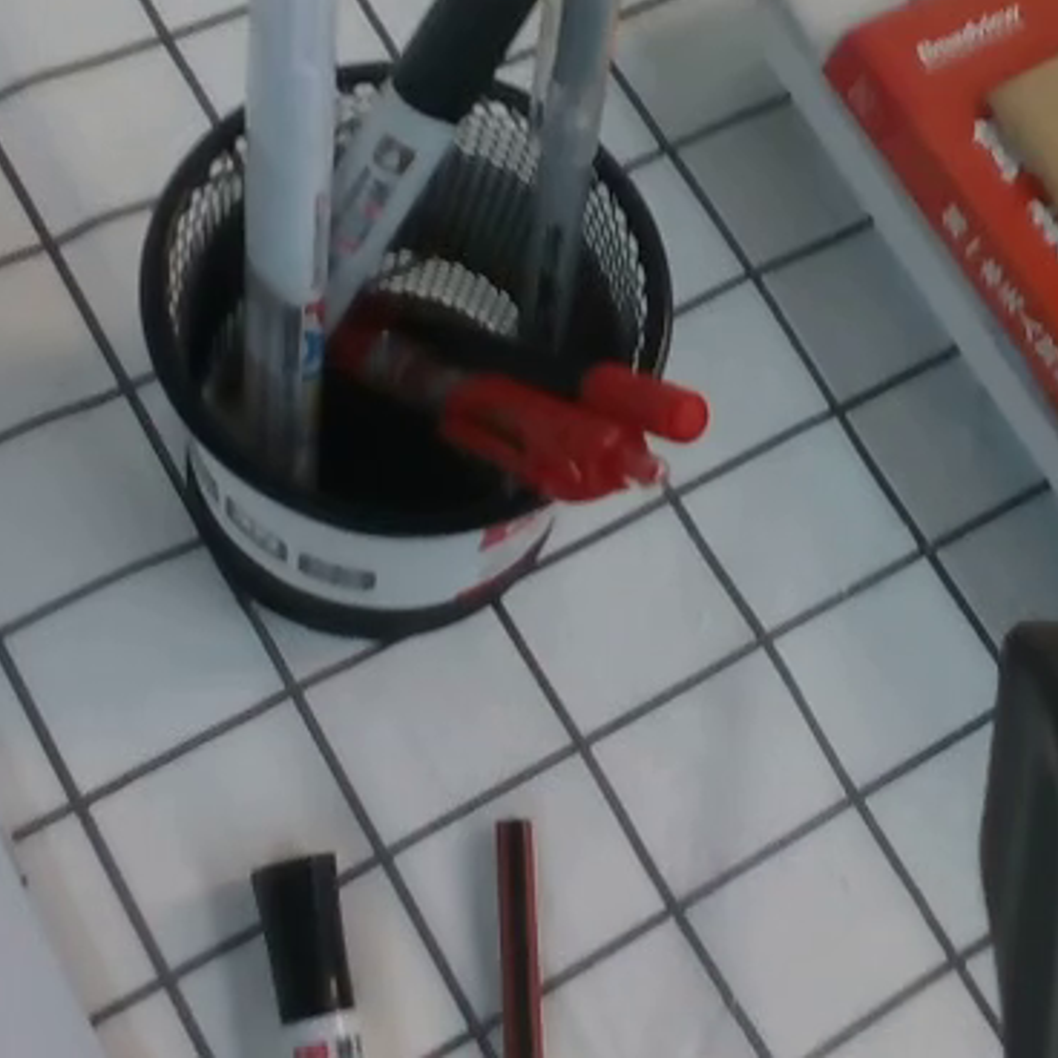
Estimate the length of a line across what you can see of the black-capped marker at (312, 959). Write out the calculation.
Real size ≈ 1.4 cm
Edges: (272, 965), (346, 954)
Size in pixels = sqrt((346 - 272)^2 + (965 - 954)^2) = 75 px
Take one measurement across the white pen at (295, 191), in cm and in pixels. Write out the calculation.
Real size ≈ 1.3 cm
Edges: (246, 190), (326, 193)
Size in pixels = sqrt((326 - 246)^2 + (193 - 190)^2) = 80 px
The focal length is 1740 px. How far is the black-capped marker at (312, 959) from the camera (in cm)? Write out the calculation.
Depth = focal length * real size / size in pixels = 1740 * 1.4 / 75 = 32.5 cm
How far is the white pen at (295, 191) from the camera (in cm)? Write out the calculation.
Depth = focal length * real size / size in pixels = 1740 * 1.3 / 80 = 28.3 cm
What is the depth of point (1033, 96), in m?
0.383
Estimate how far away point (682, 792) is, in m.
0.369
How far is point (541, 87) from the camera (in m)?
0.296
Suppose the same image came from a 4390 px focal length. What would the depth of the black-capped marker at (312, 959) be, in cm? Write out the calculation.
Depth = focal length * real size / size in pixels = 4390 * 1.4 / 75 = 81.9 cm
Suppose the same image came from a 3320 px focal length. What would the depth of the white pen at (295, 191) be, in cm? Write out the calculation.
Depth = focal length * real size / size in pixels = 3320 * 1.3 / 80 = 54.0 cm
